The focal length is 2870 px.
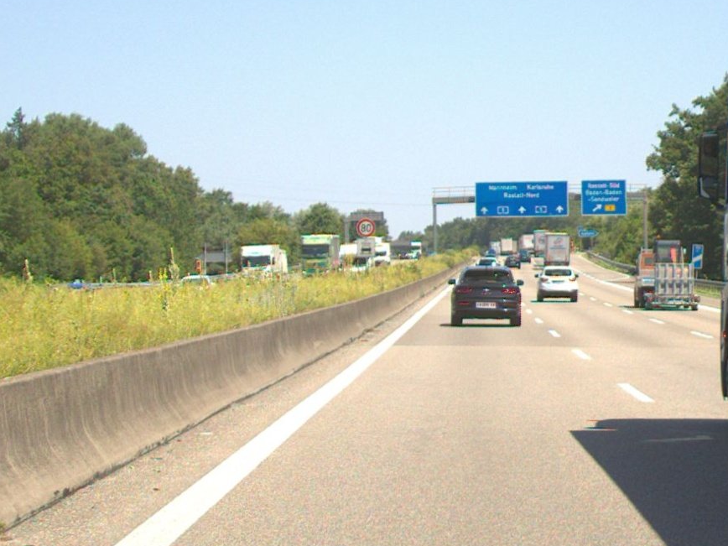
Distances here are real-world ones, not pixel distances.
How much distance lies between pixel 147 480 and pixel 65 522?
401 centimetres

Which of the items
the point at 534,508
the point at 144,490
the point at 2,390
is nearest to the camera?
the point at 2,390

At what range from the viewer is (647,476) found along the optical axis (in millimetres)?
22713

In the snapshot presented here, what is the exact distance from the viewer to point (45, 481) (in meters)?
18.4

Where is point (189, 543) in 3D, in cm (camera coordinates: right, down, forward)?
(-103, 159, 1701)

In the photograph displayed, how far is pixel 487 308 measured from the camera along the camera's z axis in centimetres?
7941

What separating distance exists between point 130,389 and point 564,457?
13.6 feet

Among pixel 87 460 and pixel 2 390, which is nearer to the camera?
pixel 2 390

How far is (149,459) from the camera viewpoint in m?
23.1

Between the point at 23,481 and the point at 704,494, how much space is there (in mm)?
5666

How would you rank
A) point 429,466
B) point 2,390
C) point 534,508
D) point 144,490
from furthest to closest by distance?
point 429,466
point 144,490
point 534,508
point 2,390

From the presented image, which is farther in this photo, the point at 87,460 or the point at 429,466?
the point at 429,466

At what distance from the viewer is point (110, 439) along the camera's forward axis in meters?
21.8

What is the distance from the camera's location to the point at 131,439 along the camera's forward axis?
22.8 m

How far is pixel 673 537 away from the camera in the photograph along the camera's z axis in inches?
688

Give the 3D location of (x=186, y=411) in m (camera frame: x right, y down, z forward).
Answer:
(-1.66, 1.29, 27.15)

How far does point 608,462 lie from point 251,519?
6.44m

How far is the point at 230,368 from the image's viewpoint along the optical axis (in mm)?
31702

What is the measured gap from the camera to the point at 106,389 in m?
21.9

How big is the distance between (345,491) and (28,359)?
283 centimetres

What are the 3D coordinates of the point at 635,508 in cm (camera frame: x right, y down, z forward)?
(186, 161, 1963)

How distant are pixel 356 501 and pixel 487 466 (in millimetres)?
3776
